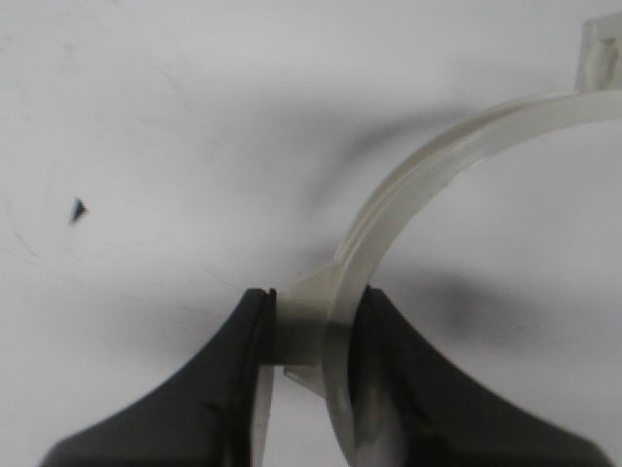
I'd like to know the distance between pixel (206, 78) and pixel (407, 219). I need it in inches.

The vector from pixel (206, 78) to pixel (407, 219) has a length of 3.9 inches.

how far apart pixel (237, 144) and pixel (491, 197)
I need it in inches.

distance from pixel (237, 144) to pixel (491, 197) is roughly 3.8 inches

Determine whether pixel (237, 144) is positioned at a distance of less than 4 inches from the camera.

No.

Tell me which of pixel (573, 60) and pixel (407, 219) sits nearer to the lens.

When pixel (573, 60) and pixel (407, 219) are compared by distance to the camera, the closer is pixel (407, 219).

Okay, pixel (254, 433) versus pixel (561, 83): which one's closer to the camera?

From the camera's viewpoint, the closer of pixel (254, 433) and pixel (561, 83) is pixel (254, 433).

